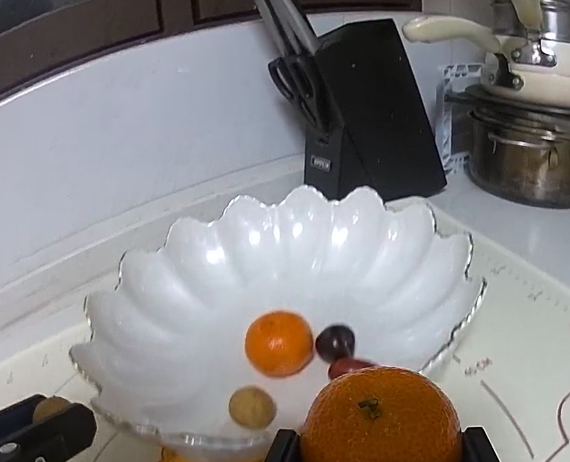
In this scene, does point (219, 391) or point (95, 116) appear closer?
point (219, 391)

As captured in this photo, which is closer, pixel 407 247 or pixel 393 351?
pixel 393 351

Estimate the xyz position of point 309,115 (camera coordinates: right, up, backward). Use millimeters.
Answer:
(23, 132, -466)

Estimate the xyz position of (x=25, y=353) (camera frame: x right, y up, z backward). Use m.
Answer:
(-0.291, -0.109, -0.382)

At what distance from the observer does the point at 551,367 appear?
0.778 ft

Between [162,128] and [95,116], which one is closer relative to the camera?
[95,116]

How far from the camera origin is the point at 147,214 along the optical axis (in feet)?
1.650

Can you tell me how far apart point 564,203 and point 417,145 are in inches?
8.06

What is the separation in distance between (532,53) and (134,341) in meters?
0.513

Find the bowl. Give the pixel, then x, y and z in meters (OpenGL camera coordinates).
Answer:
(209, 262), at (-0.070, -0.027, -0.385)

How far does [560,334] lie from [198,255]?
0.318m

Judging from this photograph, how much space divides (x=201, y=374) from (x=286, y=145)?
13.48 inches

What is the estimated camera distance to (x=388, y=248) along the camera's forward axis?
0.349 metres

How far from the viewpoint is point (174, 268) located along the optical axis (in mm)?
372

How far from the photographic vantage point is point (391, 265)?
341 millimetres

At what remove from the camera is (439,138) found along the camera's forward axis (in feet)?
1.854

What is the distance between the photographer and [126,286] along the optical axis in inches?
13.15

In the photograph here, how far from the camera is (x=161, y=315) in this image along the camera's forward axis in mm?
342
